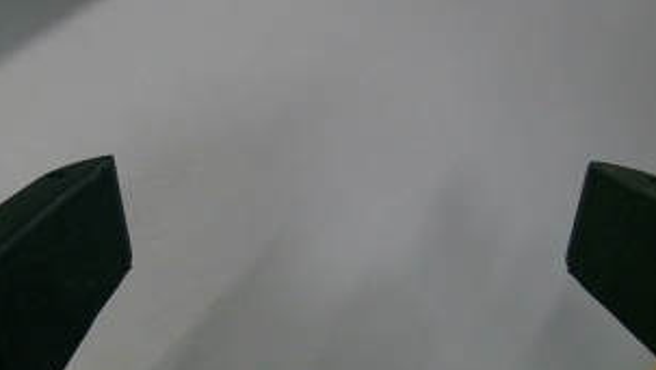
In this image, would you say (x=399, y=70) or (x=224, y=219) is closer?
(x=224, y=219)

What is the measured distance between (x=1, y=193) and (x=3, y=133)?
1.00 inches

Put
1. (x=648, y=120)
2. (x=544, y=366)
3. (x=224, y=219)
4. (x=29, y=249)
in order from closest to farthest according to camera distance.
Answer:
(x=29, y=249), (x=544, y=366), (x=224, y=219), (x=648, y=120)

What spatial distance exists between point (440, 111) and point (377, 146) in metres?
0.026

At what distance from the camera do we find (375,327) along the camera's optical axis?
125mm

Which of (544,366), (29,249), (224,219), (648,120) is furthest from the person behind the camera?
(648,120)

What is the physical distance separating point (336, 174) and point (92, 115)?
0.088 metres

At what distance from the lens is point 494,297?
0.423 feet

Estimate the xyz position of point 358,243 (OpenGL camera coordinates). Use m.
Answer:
(0.009, -0.017, -0.137)

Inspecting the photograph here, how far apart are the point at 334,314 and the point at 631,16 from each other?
0.541 feet

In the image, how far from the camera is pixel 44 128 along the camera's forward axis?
6.21 inches

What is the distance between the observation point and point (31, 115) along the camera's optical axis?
0.161 metres

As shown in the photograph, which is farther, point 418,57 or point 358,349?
point 418,57

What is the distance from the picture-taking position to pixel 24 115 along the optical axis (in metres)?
0.161

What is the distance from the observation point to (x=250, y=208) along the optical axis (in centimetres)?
14.2

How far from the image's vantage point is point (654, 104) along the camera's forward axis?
0.164 meters

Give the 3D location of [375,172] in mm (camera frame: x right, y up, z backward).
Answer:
(15, 4, -149)

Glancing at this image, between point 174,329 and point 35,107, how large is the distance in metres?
0.099

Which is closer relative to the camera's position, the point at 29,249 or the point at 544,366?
the point at 29,249

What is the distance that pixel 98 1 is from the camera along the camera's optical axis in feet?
0.625

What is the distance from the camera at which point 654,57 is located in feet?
0.574

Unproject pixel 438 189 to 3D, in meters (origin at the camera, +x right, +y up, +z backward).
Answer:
(0.034, -0.001, -0.146)

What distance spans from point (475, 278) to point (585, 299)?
0.098 ft
